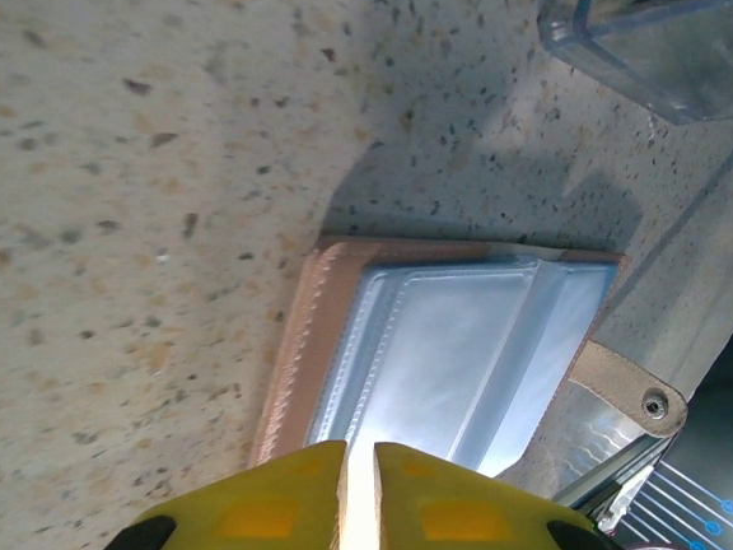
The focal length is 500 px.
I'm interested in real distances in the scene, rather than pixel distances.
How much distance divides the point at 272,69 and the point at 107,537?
95 millimetres

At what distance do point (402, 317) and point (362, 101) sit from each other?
4.7 centimetres

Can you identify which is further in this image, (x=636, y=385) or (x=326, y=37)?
(x=636, y=385)

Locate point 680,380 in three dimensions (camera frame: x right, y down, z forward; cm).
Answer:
(29.8, 10.0, 47.2)

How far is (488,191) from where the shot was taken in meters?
0.127

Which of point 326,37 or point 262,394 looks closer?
point 326,37

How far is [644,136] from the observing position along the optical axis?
0.173 meters

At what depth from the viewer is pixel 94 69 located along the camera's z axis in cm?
6.1

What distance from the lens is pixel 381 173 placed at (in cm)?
10.0

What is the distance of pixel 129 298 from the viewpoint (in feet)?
0.254

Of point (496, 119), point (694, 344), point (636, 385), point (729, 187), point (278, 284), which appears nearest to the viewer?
point (278, 284)

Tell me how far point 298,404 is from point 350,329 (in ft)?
0.067

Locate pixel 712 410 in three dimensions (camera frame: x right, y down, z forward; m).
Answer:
(0.435, 0.171, 0.626)

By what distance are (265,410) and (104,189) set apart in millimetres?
57

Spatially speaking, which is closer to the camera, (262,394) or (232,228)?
(232,228)

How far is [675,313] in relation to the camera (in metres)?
0.328

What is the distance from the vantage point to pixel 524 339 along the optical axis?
15.6 cm

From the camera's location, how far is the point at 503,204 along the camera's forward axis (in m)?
0.135

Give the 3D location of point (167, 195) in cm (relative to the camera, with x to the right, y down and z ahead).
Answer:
(-3.0, -1.2, 7.4)

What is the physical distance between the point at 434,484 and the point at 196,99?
6.5cm

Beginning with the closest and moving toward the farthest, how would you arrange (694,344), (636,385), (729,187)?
(636,385) < (729,187) < (694,344)

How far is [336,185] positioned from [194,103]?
0.031 meters

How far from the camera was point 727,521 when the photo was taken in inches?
24.27
